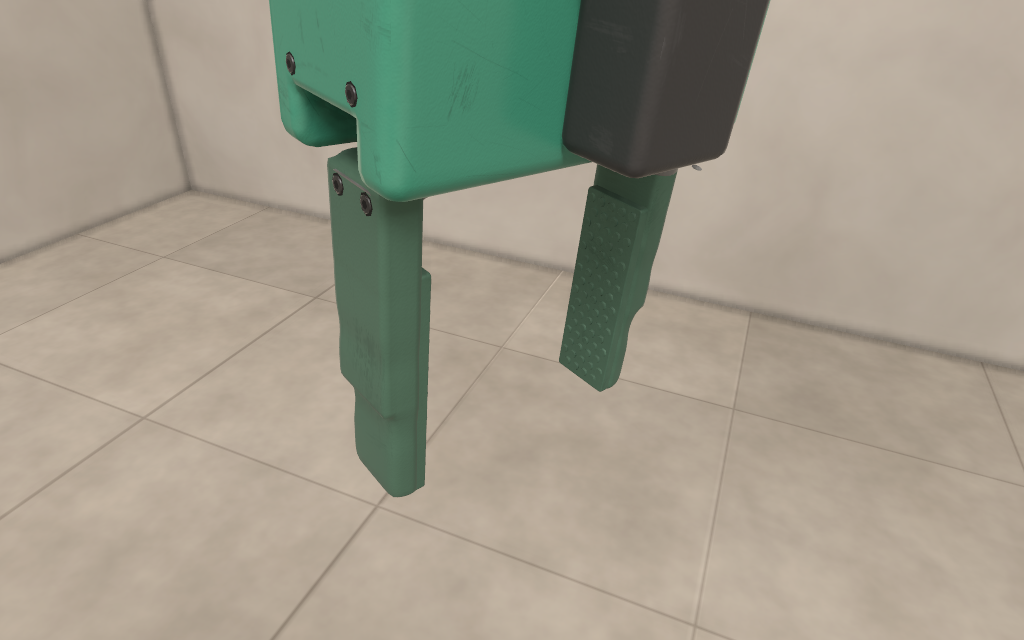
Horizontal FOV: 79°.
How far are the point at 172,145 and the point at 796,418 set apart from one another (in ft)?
7.830

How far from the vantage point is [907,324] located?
67.98 inches

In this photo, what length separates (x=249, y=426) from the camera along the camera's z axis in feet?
4.501

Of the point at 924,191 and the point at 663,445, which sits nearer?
the point at 663,445

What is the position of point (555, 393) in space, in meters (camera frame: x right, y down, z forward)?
(0.105, 0.177, 1.511)

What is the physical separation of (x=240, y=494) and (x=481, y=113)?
1.267 m

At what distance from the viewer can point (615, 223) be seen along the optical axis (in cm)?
19.3

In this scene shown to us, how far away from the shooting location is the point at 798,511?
4.015ft

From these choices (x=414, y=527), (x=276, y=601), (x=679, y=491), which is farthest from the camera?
(x=679, y=491)

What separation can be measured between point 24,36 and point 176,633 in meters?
1.871

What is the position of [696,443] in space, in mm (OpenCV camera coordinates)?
(406, 272, 1379)

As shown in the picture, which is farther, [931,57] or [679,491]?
[931,57]

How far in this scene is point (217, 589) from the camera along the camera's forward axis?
1.034m

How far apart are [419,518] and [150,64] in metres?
2.046

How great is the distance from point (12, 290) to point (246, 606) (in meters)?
1.423

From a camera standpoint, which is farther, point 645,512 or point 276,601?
point 645,512

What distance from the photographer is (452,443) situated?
1.350 meters

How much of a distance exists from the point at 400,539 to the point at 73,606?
518 mm

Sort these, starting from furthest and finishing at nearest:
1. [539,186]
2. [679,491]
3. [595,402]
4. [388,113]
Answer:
[539,186]
[595,402]
[679,491]
[388,113]

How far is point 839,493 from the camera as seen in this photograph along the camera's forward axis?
1.268 metres

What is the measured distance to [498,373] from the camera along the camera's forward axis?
5.156 feet

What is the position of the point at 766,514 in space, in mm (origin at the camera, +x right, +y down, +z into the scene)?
(493, 377, 1214)

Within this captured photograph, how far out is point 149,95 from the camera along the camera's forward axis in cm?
229.8
